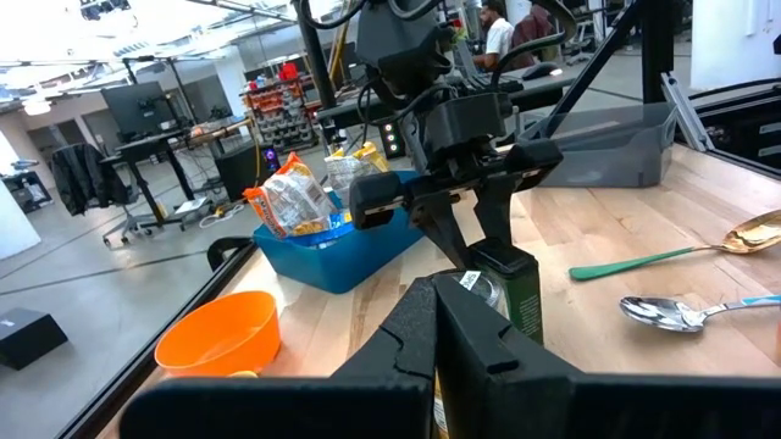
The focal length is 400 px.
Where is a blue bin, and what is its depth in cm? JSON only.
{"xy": [334, 267], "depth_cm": 46.6}
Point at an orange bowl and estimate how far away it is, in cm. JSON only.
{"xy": [223, 322], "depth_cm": 43.7}
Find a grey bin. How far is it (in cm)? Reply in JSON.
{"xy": [608, 162], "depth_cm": 53.5}
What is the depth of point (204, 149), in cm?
494.4
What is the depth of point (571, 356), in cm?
30.0
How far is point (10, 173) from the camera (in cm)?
468.4
